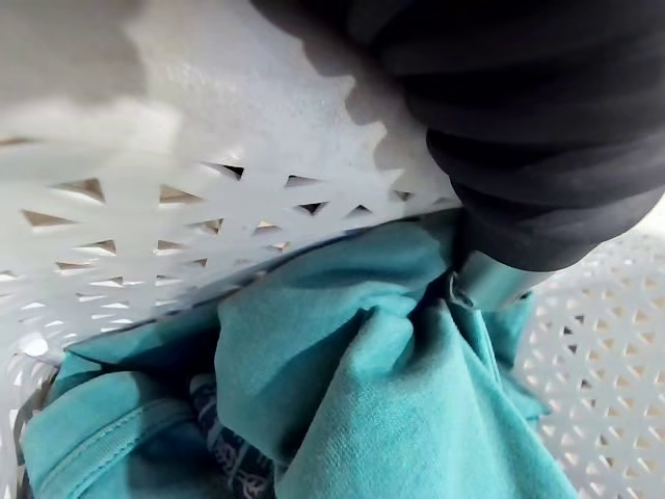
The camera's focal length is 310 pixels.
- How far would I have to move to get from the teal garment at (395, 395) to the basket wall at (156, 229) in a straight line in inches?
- 3 in
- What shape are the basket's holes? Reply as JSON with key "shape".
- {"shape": "triangle"}
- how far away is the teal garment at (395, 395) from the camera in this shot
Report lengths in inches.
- 3 in
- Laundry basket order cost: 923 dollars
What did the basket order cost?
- 923 dollars
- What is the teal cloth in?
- The teal cloth is in a white basket with holes in its walls.
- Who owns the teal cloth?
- I can't tell from the photo who owns the teal cloth.
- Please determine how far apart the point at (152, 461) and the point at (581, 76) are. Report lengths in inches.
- 6 in
